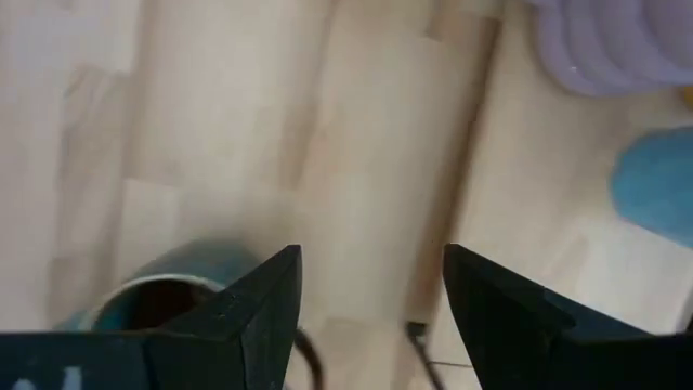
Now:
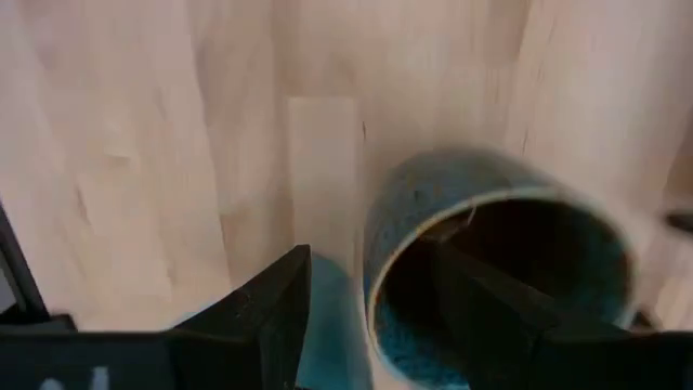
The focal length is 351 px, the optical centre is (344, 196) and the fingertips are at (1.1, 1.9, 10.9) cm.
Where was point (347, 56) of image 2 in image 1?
[178, 160]
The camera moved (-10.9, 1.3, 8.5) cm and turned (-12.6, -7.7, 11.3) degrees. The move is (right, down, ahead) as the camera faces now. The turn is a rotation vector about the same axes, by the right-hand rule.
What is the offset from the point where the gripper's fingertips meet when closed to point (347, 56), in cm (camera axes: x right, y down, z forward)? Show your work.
In image 1: (178, 160)
Lens distortion: small
Without the rotation = (178, 160) rotated by (12.6, 7.7, -11.3) degrees = (216, 112)
Disparity in x = 216 - 347 = -131 px
Pixels from centre = 216 - 344 = -128 px
Depth = (focal length * move right - pixels from centre * move ahead) / disparity = (351 * (-10.9) - (-128) * 8.5) / (-131) = (-3825.9 - (-1088)) / (-131) = -2737.9 / (-131) = 20.9 cm
Right of the camera = (x - centre x) * depth / focal length = (347 - 344) * 20.9 / 351 = 0.2 cm
Down from the camera = (y - centre y) * depth / focal length = (56 - 196) * 20.9 / 351 = -8.3 cm
From the fingertips = (right, down, depth) - fingertips = (0.2, -8.3, 20.9) - (1.1, 1.9, 10.9) = (-0.9, -10.2, 10.0) cm
Would closing now pinch that exact spot? no
